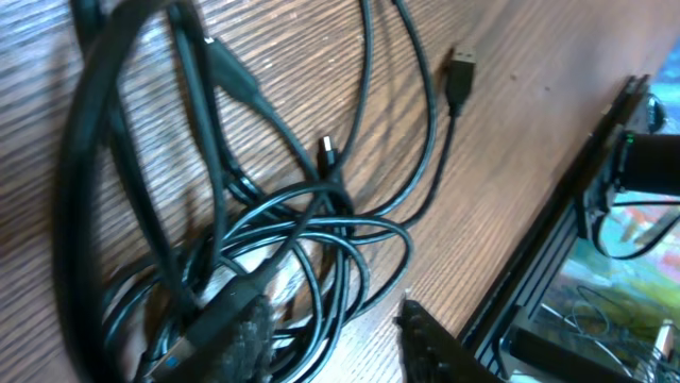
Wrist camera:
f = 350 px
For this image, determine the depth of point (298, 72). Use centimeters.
15.5
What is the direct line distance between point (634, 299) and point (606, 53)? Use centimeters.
116.4
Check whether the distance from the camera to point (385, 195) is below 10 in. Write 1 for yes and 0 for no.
1
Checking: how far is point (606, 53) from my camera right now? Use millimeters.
385
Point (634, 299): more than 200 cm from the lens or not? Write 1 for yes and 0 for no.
0
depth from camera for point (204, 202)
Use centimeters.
13.8
